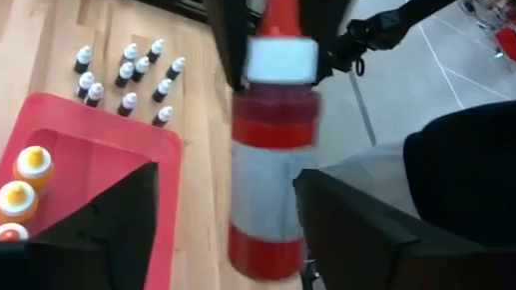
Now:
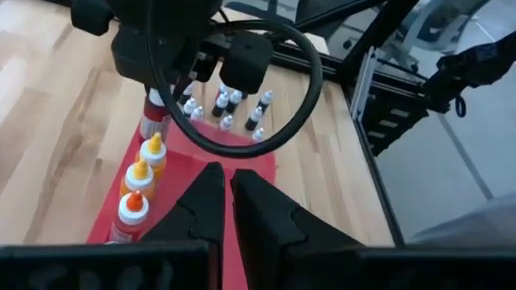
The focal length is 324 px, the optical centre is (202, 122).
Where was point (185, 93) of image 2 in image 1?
[82, 61]
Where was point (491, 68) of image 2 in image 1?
[391, 34]
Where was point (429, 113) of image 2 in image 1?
[334, 72]
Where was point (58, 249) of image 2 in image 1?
on the gripper
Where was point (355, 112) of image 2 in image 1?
hidden
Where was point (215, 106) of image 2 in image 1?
[118, 76]
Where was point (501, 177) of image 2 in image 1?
[379, 108]
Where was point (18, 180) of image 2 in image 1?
out of view
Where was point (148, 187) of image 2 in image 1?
[28, 209]
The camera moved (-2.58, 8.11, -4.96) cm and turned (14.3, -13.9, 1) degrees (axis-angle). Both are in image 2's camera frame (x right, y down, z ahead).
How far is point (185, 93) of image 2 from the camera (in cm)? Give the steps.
In image 1: (82, 61)
Lens distortion: small
Corrected for the turn = (82, 61) rotated by (-14.3, 13.9, -1) degrees = (167, 145)
Disparity in y = 145 - 93 = 52 px
Pixels from centre = 145 - 122 = 23 px
Depth = (focal length * move down - pixels from centre * move ahead) / disparity = (324 * 8.11 - 23 * (-4.96)) / 52 = (2627.64 - (-114.08)) / 52 = 2741.72 / 52 = 52.7 cm
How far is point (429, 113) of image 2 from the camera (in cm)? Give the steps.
In image 1: (334, 72)
Lens distortion: small
Corrected for the turn = (334, 72) rotated by (-14.3, 13.9, -1) degrees = (436, 149)
Disparity in y = 149 - 113 = 36 px
Pixels from centre = 149 - 122 = 27 px
Depth = (focal length * move down - pixels from centre * move ahead) / disparity = (324 * 8.11 - 27 * (-4.96)) / 36 = (2627.64 - (-133.92)) / 36 = 2761.56 / 36 = 76.7 cm
